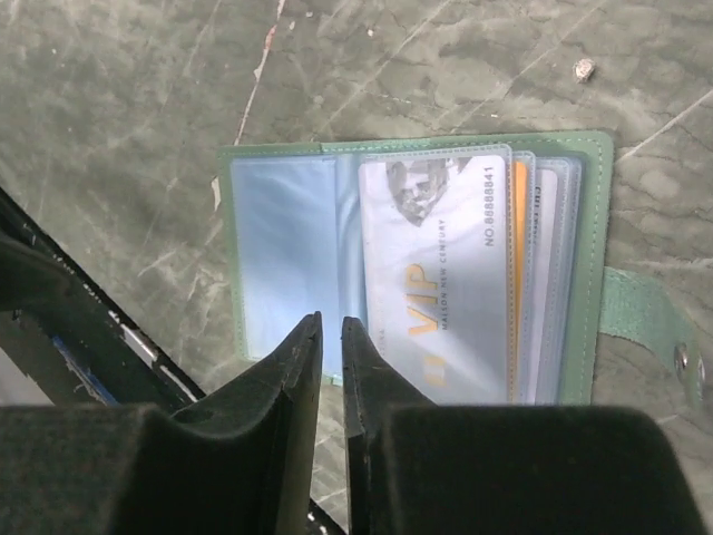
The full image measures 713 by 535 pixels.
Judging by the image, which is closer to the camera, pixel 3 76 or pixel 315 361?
pixel 315 361

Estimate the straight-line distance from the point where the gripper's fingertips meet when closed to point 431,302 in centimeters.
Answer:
4.1

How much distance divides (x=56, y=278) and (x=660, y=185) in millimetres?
215

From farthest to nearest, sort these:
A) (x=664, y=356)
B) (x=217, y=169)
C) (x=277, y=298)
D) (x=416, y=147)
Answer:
(x=217, y=169)
(x=277, y=298)
(x=416, y=147)
(x=664, y=356)

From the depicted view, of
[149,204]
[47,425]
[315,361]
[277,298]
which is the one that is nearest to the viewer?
[47,425]

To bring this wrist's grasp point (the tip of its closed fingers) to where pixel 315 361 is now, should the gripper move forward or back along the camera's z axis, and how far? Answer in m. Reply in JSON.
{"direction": "back", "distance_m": 0.028}

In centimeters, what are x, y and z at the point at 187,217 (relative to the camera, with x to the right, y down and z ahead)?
(-8.7, -2.6, 24.8)

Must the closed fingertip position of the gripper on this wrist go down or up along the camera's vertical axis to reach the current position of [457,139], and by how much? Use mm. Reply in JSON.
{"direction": "up", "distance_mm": 62}

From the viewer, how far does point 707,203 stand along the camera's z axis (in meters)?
0.137

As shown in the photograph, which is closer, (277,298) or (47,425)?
(47,425)

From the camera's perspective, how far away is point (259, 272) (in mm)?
204

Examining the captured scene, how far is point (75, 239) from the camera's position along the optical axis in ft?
1.009

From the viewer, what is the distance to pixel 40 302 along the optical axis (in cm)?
19.2

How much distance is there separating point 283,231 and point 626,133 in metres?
0.124

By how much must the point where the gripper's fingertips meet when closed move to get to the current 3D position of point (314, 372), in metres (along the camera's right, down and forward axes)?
(-0.002, 0.007, -0.036)

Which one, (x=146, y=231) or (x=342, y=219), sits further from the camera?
(x=146, y=231)

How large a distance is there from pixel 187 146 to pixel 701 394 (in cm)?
23.0

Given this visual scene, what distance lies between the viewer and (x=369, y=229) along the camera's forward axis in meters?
0.178

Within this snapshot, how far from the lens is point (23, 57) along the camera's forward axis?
0.963 feet

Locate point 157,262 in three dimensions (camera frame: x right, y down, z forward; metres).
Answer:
(-0.112, -0.003, 0.269)

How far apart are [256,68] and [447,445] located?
0.205m

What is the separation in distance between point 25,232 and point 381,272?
29.1cm

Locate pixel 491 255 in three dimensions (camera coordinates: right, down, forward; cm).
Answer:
(4.3, -0.4, 15.4)

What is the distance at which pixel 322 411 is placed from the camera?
0.228 m

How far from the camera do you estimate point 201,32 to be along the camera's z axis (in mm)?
217

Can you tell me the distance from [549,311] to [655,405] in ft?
0.150

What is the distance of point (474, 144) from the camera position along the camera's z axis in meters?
0.164
